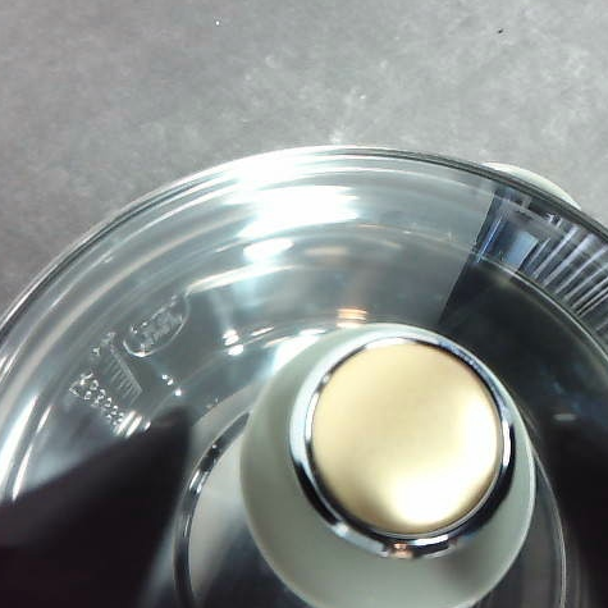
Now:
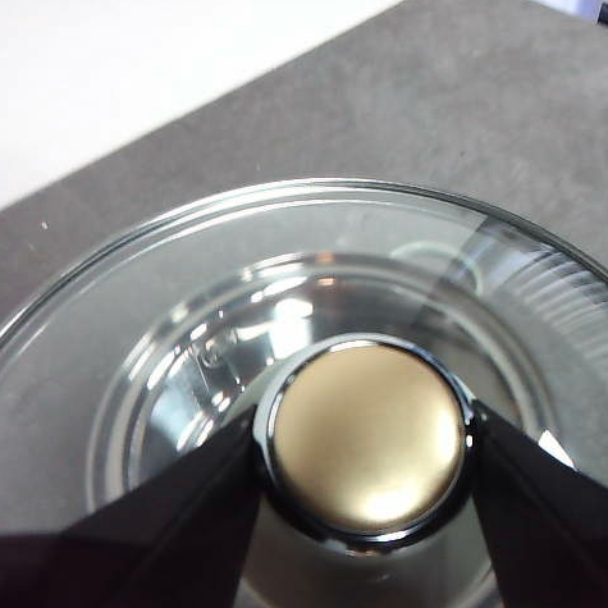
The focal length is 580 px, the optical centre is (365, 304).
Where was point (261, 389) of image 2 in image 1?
moved
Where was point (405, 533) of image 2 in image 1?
moved
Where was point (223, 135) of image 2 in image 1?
out of view
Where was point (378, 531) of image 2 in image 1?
moved
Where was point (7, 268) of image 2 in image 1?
out of view
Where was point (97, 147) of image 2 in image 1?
out of view
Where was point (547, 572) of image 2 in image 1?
on the gripper
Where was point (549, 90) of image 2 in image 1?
out of view
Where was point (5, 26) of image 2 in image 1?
out of view
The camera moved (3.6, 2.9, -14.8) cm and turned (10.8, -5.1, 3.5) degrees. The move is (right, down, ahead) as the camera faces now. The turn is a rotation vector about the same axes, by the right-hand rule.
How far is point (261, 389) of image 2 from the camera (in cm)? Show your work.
Same point in image 1: it moved, so can't triangulate
Depth by eye ≈ 14.2 cm
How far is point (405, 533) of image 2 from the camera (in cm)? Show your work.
Same point in image 1: it moved, so can't triangulate
Depth by eye ≈ 9.9 cm
